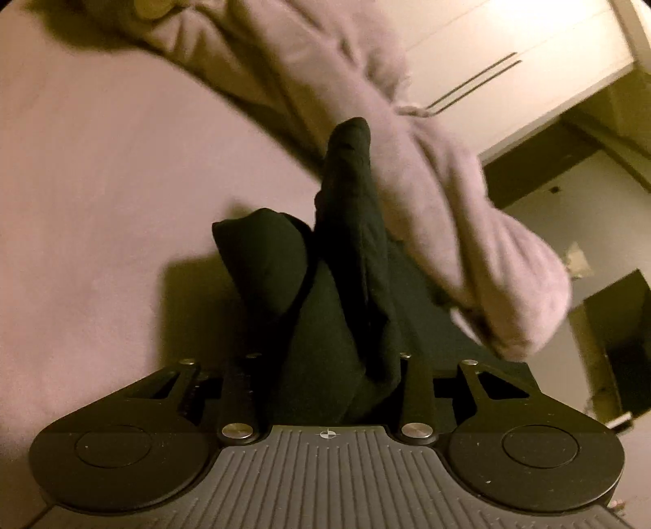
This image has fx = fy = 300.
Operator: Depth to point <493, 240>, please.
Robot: ~50.0 cm
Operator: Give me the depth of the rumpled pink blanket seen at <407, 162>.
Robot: ~41.3 cm
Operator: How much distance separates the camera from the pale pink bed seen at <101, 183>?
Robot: ~17.8 cm
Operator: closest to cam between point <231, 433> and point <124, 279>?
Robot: point <231, 433>
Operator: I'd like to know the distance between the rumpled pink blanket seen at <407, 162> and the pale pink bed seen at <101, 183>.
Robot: ~38.3 cm
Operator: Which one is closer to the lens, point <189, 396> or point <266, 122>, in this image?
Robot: point <189, 396>
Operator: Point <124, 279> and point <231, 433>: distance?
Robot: ~15.9 cm
